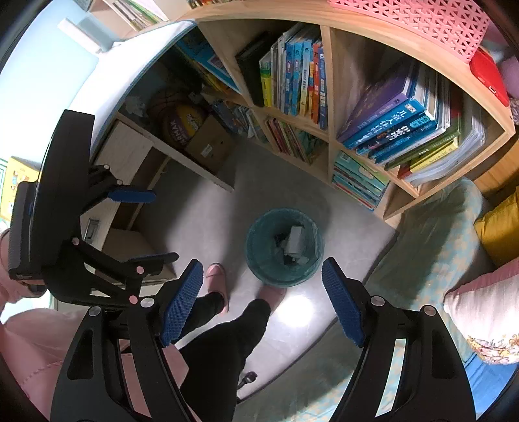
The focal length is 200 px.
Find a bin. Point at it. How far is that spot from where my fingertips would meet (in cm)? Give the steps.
Where the fingertips would meet: pixel (264, 266), depth ≈ 12.9 cm
Bin: pixel (256, 256), depth ≈ 64.8 cm
Ahead = object depth - fingertip depth = 64.8 - 12.9 = 51.9 cm
Right of the fingertips ≈ -2.2 cm
Down from the fingertips ≈ 11.1 cm
Total distance = √(ahead² + right² + down²) = √(51.9² + (-2.2)² + 11.1²) = 53.1 cm
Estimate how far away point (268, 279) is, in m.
0.578
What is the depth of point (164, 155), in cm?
100.5
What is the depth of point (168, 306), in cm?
6.8
